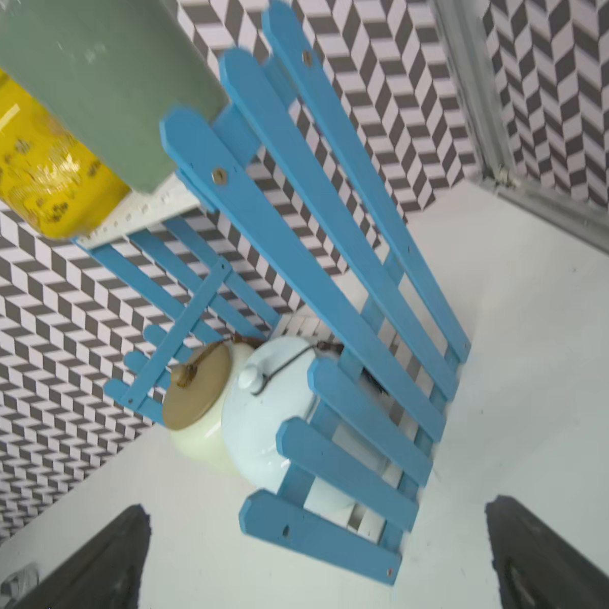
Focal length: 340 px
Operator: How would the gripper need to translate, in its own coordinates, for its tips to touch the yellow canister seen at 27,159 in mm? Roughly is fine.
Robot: Left by 177 millimeters, up by 76 millimeters, forward by 171 millimeters
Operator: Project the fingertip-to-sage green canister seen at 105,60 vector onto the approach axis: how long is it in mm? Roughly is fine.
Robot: 118 millimeters
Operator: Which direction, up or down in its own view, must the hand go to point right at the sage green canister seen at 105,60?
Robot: Up
